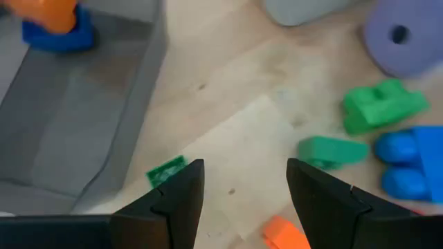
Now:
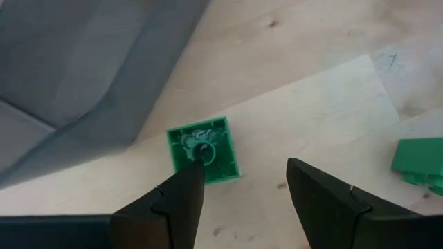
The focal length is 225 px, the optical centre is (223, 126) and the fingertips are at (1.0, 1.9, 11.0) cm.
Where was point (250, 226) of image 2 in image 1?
[217, 226]
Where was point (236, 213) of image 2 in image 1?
[205, 219]
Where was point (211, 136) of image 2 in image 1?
[176, 170]
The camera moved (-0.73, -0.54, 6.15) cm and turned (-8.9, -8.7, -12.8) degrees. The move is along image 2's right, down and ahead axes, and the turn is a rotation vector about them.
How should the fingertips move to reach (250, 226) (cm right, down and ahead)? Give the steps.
In image 1: (217, 226)
Lens distortion: small
With the camera's turn undone = (217, 226) rotated by (8.9, 8.7, 12.8) degrees = (233, 187)
Disparity in y = 187 - 226 = -39 px
Pixels from centre = 187 - 126 = 61 px
Depth = (focal length * move down - pixels from centre * move ahead) / disparity = (225 * (-0.54) - 61 * 6.15) / (-39) = (-121.5 - 375.15) / (-39) = -496.65 / (-39) = 12.7 cm
Right of the camera = (x - centre x) * depth / focal length = (250 - 223) * 12.7 / 225 = 1.5 cm
Down from the camera = (y - centre y) * depth / focal length = (226 - 126) * 12.7 / 225 = 5.6 cm
Offset = (right, down, depth) - fingertips = (1.5, 5.6, 12.7) - (1.0, 1.9, 11.0) = (0.5, 3.7, 1.7) cm
Between the fingers? no
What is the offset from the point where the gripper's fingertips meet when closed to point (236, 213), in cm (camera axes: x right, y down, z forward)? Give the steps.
In image 1: (205, 219)
Lens distortion: small
With the camera's turn undone = (205, 219) rotated by (8.9, 8.7, 12.8) degrees = (224, 178)
Disparity in y = 178 - 213 = -35 px
Pixels from centre = 178 - 126 = 52 px
Depth = (focal length * move down - pixels from centre * move ahead) / disparity = (225 * (-0.54) - 52 * 6.15) / (-35) = (-121.5 - 319.8) / (-35) = -441.3 / (-35) = 12.6 cm
Right of the camera = (x - centre x) * depth / focal length = (236 - 223) * 12.6 / 225 = 0.7 cm
Down from the camera = (y - centre y) * depth / focal length = (213 - 126) * 12.6 / 225 = 4.9 cm
Offset = (right, down, depth) - fingertips = (0.7, 4.9, 12.6) - (1.0, 1.9, 11.0) = (-0.3, 3.0, 1.6) cm
Between the fingers? no
